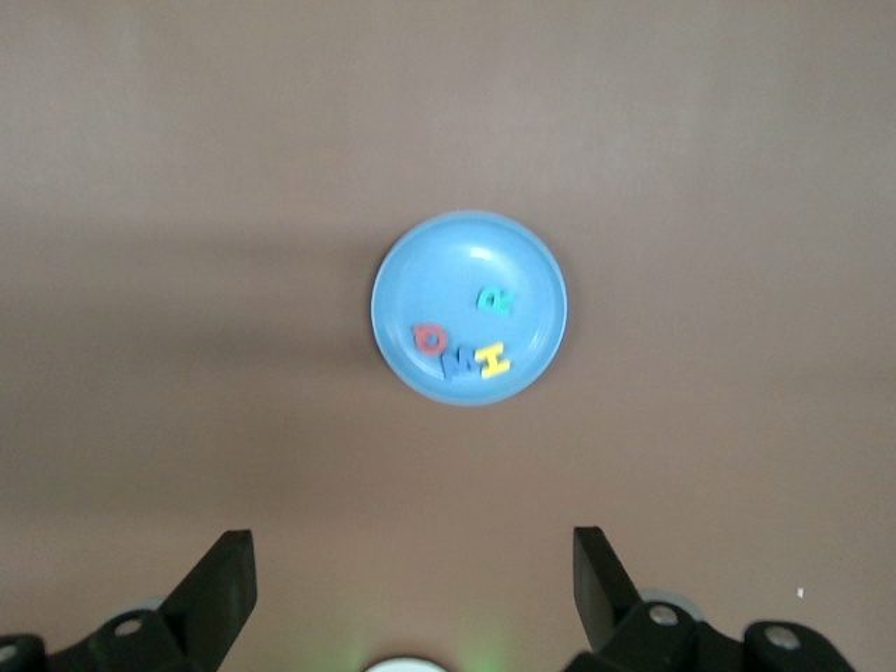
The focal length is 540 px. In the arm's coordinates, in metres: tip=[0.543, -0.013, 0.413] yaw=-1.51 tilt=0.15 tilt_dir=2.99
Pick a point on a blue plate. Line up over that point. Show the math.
Blue plate: at (468, 307)
Going straight down, the gripper lands at: (449, 291)
Error right in the image ≈ 0.019 m
Error up in the image ≈ -0.017 m
Image right, in the arm's axes = (cos(yaw), sin(yaw)) = (cos(-1.51), sin(-1.51)) = (0.061, -0.998)
Image up, in the arm's axes = (-sin(yaw), cos(yaw)) = (0.998, 0.061)
Move = error right × image right + error up × image up = 0.019 × (0.061, -0.998) + (-0.017) × (0.998, 0.061) = (-0.016, -0.020) m
Target = tip + move = (0.543, -0.013) + (-0.016, -0.020) = (0.527, -0.033) m
Distance to move = √((-0.016)² + (-0.020)²) = 0.026 m
Lined up before moving (within 0.02 m)? 0.026 ≥ 0.02, so no
